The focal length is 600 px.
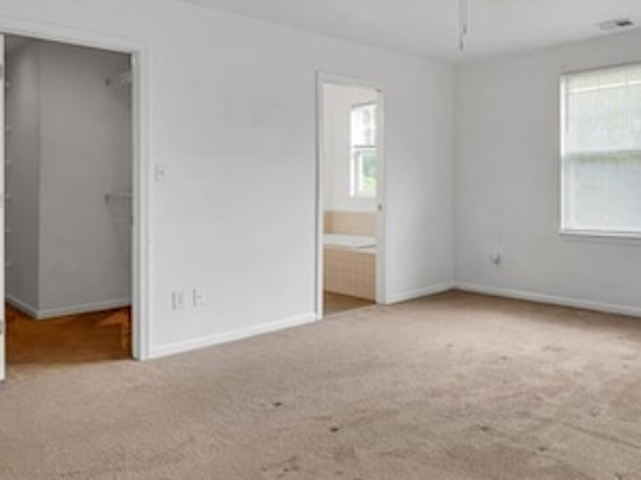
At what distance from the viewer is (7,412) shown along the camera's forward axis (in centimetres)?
367

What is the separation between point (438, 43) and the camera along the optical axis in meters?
5.29

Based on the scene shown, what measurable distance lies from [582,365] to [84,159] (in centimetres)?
480

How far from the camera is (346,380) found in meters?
3.76

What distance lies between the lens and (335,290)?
6.70m

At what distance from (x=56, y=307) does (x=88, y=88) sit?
1999 mm

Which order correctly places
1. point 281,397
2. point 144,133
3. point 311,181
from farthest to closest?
point 311,181, point 144,133, point 281,397

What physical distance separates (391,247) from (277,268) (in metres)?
1.27

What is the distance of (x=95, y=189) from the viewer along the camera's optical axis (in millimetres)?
6292

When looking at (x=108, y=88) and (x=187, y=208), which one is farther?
(x=108, y=88)

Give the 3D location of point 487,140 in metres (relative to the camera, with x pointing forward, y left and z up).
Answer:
(5.96, -1.73, 1.02)

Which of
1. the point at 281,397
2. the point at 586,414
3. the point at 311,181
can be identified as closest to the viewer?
the point at 586,414

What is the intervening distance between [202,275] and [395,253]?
1.96 metres

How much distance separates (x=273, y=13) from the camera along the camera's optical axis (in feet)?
15.2

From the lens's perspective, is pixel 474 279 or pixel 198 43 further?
pixel 474 279

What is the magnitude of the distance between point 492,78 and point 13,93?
4.62 m

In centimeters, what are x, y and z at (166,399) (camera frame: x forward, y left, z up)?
(369, 77, -83)

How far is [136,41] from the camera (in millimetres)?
4308

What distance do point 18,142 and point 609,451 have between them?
5.81 metres

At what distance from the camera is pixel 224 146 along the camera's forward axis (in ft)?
15.6

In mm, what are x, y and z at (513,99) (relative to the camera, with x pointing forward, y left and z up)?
(5638, -1916, 1393)

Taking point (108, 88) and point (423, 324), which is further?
point (108, 88)

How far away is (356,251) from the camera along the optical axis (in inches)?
249
